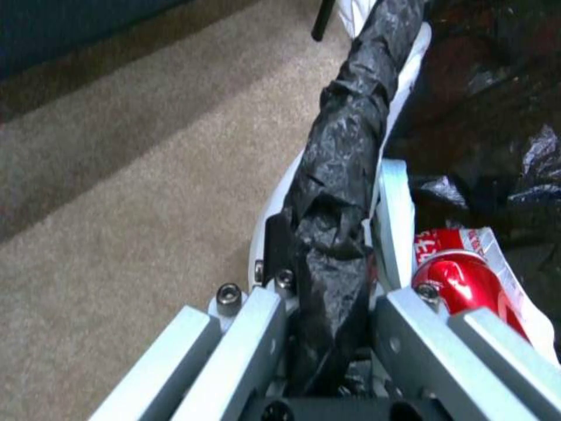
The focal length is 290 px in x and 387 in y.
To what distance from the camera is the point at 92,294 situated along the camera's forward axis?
362 mm

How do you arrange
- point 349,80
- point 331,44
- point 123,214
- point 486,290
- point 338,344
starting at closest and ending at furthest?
point 338,344, point 349,80, point 486,290, point 123,214, point 331,44

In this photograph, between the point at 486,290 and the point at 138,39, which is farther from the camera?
the point at 138,39

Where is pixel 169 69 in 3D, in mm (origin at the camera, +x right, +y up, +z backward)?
(-194, 184, -499)

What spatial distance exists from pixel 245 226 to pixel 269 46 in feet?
0.951

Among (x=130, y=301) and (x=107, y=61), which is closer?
(x=130, y=301)

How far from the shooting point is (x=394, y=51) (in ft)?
0.417

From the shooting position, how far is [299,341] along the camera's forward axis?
8.7 cm

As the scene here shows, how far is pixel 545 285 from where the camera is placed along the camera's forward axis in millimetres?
196

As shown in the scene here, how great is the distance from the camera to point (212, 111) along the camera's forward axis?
0.495m

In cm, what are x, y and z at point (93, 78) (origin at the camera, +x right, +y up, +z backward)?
(-30.0, 15.7, -45.7)

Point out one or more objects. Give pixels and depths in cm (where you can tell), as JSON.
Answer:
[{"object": "soda can", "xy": [468, 286], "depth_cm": 16.5}, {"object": "red wrapper", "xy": [435, 239]}, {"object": "bin", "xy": [345, 134]}]

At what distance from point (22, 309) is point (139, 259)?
0.132 m

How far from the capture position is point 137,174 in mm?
428

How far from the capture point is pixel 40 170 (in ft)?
1.285

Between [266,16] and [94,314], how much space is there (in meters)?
0.503

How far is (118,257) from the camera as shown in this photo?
38.4cm

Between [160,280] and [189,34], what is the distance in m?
0.348
